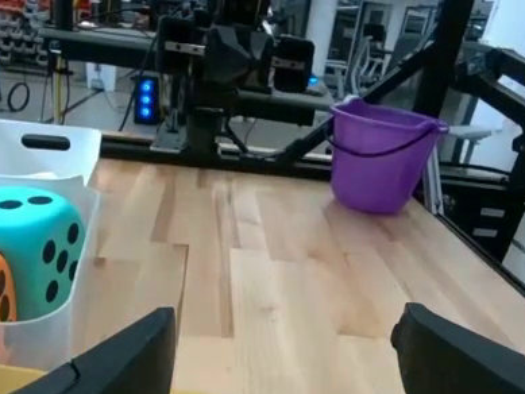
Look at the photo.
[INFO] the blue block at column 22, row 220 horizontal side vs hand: Left
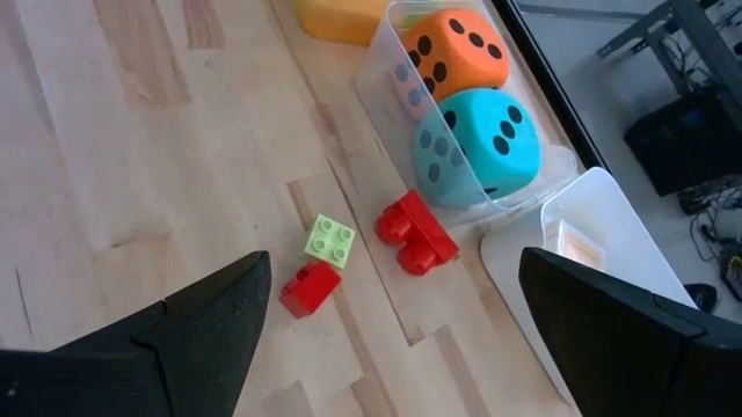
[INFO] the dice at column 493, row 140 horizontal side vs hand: Right
